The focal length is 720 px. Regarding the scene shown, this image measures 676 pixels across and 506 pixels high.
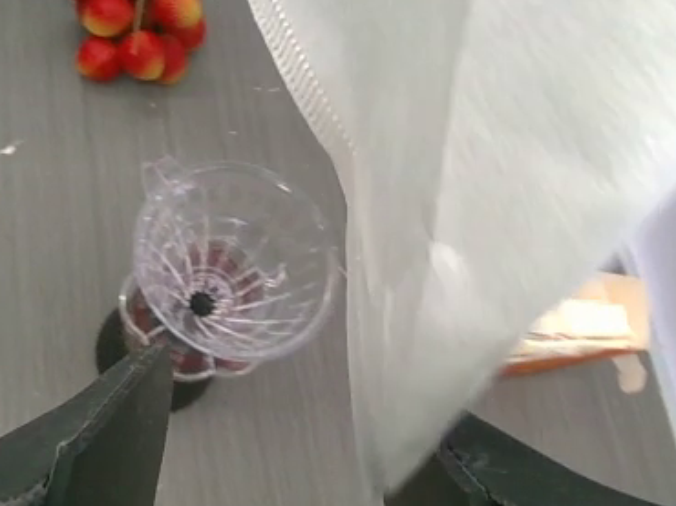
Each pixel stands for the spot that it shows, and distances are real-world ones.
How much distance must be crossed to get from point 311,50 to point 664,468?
68.4cm

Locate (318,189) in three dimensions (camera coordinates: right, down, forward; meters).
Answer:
(-0.018, -0.057, 0.646)

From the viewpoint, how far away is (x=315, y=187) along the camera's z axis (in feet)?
2.11

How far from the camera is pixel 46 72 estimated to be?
575 mm

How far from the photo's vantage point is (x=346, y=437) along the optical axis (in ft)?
1.86

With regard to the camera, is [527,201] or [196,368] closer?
[527,201]

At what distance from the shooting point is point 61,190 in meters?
0.54

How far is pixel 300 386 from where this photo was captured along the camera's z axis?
568mm

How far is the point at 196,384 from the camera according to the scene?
1.680 ft

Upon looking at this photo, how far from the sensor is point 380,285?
0.12 m

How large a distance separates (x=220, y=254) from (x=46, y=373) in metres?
0.18

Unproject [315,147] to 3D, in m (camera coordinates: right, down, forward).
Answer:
(-0.022, -0.097, 0.661)

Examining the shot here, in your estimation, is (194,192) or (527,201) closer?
(527,201)

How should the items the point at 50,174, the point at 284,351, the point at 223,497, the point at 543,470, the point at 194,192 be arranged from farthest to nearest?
the point at 50,174 > the point at 223,497 > the point at 194,192 > the point at 284,351 > the point at 543,470

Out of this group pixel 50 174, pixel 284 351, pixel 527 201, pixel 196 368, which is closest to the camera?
pixel 527 201

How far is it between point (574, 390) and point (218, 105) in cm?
42.2

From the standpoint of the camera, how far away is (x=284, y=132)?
2.138 ft

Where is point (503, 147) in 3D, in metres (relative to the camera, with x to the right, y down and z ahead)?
(0.024, -0.016, 0.108)

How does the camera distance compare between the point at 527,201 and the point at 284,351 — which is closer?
the point at 527,201

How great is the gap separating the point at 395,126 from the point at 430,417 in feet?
0.16

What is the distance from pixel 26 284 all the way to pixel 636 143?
1.591 feet

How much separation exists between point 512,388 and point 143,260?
0.42 metres

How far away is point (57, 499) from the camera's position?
74 mm
